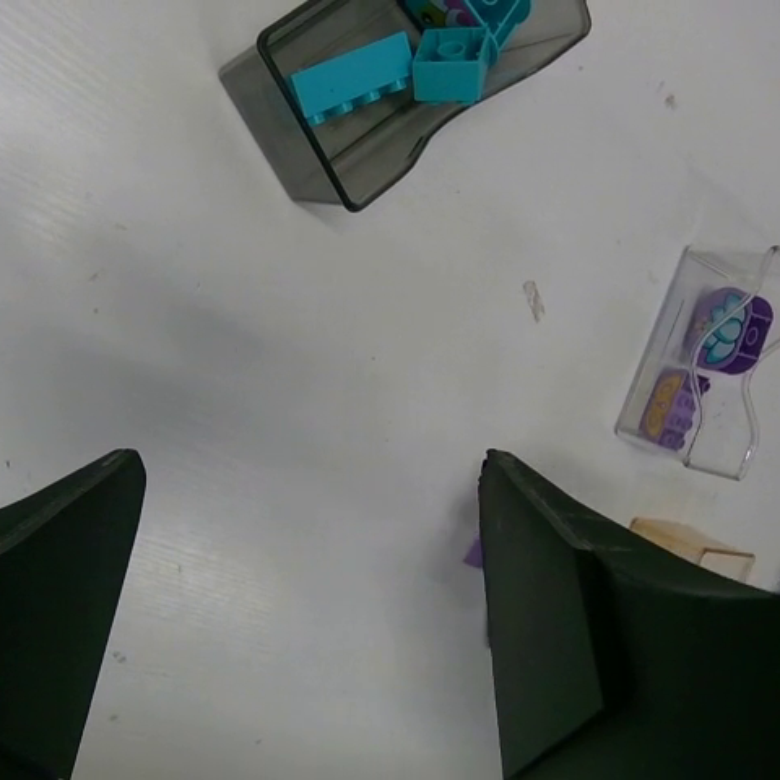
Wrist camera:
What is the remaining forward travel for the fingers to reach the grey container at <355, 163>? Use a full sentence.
For the fingertips to be even with the grey container at <355, 163>, the arm must advance 22.9 cm.

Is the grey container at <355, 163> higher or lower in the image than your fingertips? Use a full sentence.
In the image, the grey container at <355, 163> appears higher than the fingertips.

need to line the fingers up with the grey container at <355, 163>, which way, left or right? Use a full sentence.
To line up with the grey container at <355, 163>, the gripper must shift right.

